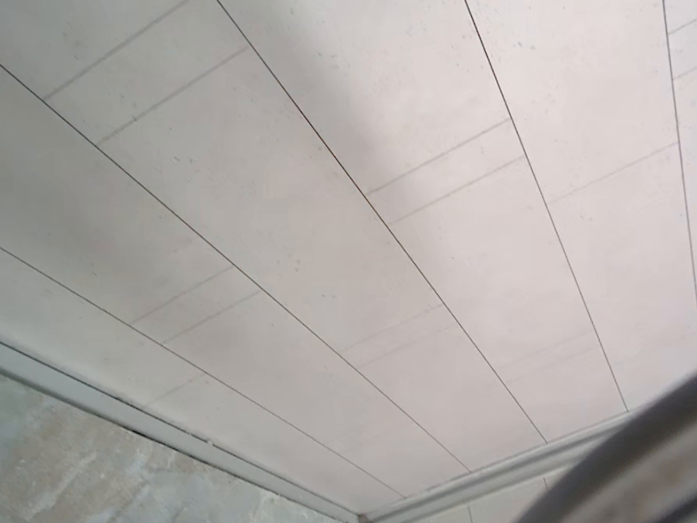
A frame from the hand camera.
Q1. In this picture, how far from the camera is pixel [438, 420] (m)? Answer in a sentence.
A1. Pixel [438, 420] appears at a camera distance of 0.700 metres.

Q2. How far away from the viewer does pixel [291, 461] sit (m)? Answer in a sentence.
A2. The distance from the camera to pixel [291, 461] is 0.736 metres.

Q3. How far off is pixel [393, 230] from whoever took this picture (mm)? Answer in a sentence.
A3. The distance from the camera to pixel [393, 230] is 464 millimetres.

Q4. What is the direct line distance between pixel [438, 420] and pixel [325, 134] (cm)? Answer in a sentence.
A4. Pixel [325, 134] lies at a distance from pixel [438, 420] of about 44.5 centimetres.

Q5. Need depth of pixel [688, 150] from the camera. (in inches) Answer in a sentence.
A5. Pixel [688, 150] lies at roughly 16.3 inches from the camera.

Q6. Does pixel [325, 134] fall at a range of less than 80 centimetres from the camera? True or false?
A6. true

